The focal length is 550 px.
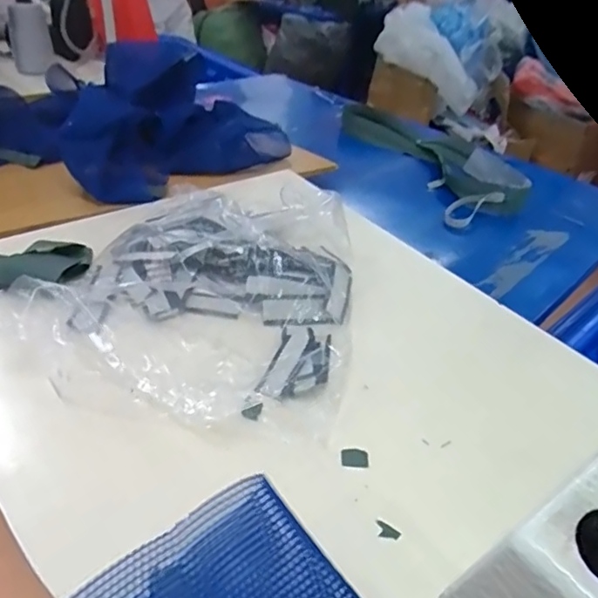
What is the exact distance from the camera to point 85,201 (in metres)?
0.62

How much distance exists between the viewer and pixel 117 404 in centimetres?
38.4

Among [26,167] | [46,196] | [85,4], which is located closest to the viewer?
[46,196]

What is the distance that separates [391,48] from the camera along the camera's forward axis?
2.06m

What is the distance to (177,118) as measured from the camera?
0.74 metres

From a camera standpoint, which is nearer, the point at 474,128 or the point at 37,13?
the point at 37,13

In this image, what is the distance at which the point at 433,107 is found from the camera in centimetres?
192.2

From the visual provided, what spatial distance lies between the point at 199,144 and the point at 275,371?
424mm

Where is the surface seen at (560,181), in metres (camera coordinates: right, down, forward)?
(0.464, -0.207, 0.971)

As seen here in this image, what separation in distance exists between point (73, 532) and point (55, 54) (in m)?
0.90

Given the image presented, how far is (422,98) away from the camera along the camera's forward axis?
2.01m

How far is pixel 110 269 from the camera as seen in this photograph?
1.637ft

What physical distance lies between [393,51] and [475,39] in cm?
32.3

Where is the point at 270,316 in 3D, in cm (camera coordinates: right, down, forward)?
(-2.4, 1.5, 46.7)

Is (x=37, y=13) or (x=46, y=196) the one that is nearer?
(x=46, y=196)

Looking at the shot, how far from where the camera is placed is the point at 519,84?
204.4 centimetres

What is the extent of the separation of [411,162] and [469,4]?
1.48 metres

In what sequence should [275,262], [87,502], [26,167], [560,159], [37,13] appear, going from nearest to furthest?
[87,502], [275,262], [26,167], [37,13], [560,159]

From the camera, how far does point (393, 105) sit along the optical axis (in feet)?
7.09

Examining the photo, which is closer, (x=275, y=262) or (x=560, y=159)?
(x=275, y=262)

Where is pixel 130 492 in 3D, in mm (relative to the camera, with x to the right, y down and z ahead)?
(-110, 126, 357)

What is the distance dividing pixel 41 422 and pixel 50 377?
0.04m

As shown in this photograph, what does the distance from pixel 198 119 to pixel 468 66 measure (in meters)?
1.59
